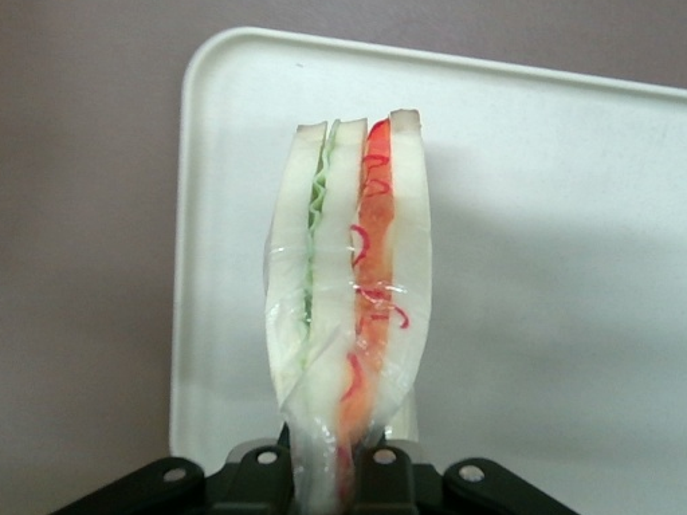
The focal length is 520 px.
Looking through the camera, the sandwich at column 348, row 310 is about 5.4 in away.
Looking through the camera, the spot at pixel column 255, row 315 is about 11.7 in away.
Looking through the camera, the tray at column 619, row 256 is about 10.0 in away.
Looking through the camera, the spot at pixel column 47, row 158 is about 11.6 in away.
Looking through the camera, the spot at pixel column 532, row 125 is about 9.6 in away.
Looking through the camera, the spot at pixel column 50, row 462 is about 13.9 in away.
